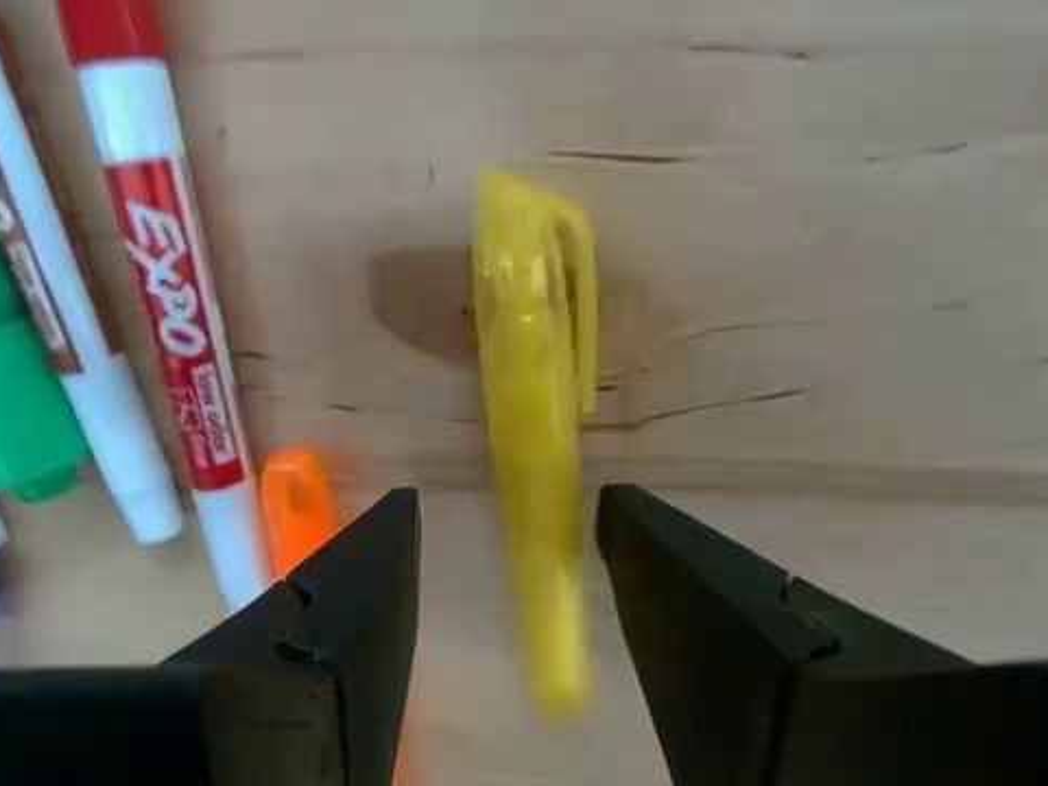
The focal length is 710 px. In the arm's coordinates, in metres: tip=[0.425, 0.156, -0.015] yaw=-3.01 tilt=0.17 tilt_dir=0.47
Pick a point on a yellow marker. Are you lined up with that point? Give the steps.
Yellow marker: pixel (536, 394)
Where the gripper would land: (524, 514)
Error right in the image ~ 0.001 m
Error up in the image ~ 0.026 m
Image right, in the arm's axes = (cos(yaw), sin(yaw)) = (cos(-3.01), sin(-3.01)) = (-0.991, -0.131)
Image up, in the arm's axes = (-sin(yaw), cos(yaw)) = (0.131, -0.991)
Move = error right * image right + error up * image up = 0.001 * (-0.991, -0.131) + 0.026 * (0.131, -0.991) = (0.002, -0.026) m
New position = tip + move = (0.425, 0.156) + (0.002, -0.026) = (0.427, 0.130) m
Length of the move = sqrt(0.002**2 + (-0.026)**2) = 0.026 m
Lined up (within 0.02 m)? 0.026 >= 0.02, so no
